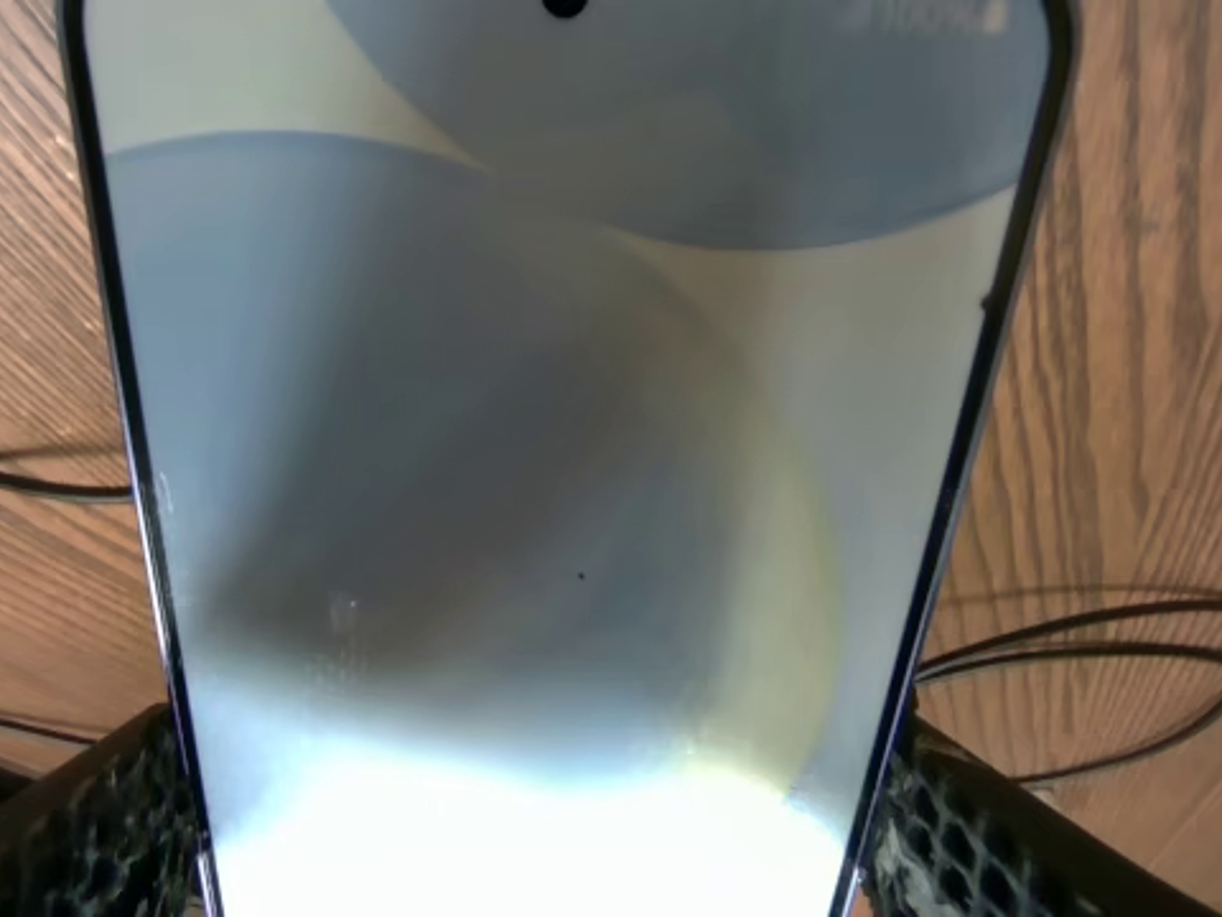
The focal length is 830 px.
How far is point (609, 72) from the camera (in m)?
0.060
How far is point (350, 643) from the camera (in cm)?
8.1
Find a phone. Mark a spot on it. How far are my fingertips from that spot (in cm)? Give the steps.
Where the fingertips would meet: at (539, 753), depth ≈ 9.5 cm
Phone: at (558, 258), depth ≈ 6.7 cm
Forward = object depth − fingertip depth = 6.7 − 9.5 = -2.8 cm
Right of the fingertips ≈ 0.2 cm
Down from the fingertips ≈ -5.0 cm
Straight-line distance = √(forward² + right² + down²) = √((-2.8)² + 0.2² + (-5.0)²) = 5.7 cm
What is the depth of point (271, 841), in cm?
9.0
